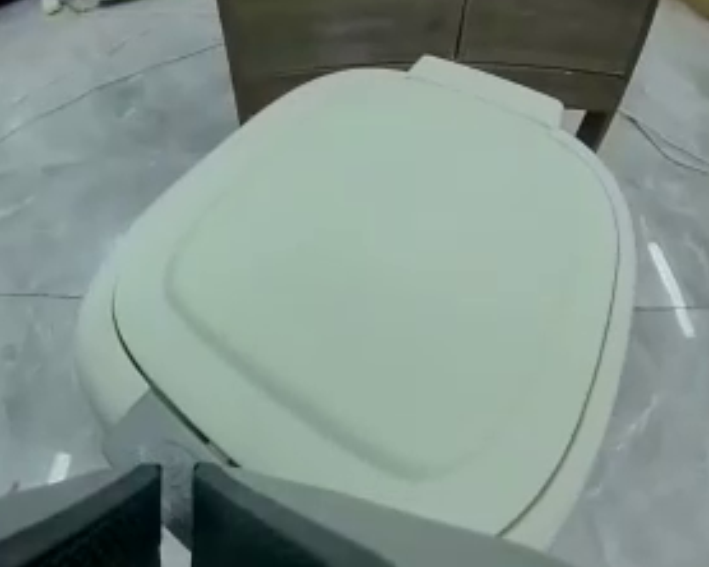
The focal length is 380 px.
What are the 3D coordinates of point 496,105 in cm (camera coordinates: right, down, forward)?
(9.0, -10.3, 23.9)

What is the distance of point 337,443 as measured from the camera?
0.431ft

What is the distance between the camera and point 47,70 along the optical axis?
1.054 meters

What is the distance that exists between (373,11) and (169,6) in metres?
1.374

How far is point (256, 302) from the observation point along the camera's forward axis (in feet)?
0.470

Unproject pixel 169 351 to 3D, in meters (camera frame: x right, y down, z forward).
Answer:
(-0.066, 0.026, 0.130)

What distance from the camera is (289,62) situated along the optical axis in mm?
603

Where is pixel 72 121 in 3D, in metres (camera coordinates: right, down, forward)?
(-0.759, -0.492, 0.853)

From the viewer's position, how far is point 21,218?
635 mm

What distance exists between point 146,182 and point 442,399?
2.578 ft

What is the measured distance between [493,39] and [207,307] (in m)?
0.717

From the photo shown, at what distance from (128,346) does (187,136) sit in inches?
33.08

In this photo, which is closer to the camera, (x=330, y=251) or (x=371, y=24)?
(x=330, y=251)

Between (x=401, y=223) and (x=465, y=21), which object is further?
(x=465, y=21)

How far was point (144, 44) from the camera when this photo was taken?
1.132m

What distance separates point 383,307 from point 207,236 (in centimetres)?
7.5

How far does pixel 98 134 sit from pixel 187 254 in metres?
0.968

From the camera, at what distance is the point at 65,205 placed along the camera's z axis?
2.202ft

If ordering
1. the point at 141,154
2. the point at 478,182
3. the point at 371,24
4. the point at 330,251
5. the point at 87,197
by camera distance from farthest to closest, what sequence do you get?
1. the point at 141,154
2. the point at 87,197
3. the point at 371,24
4. the point at 478,182
5. the point at 330,251

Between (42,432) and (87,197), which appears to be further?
(87,197)

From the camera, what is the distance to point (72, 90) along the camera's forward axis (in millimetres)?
953

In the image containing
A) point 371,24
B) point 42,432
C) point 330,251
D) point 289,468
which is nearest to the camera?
point 289,468

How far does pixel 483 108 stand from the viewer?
0.769 ft
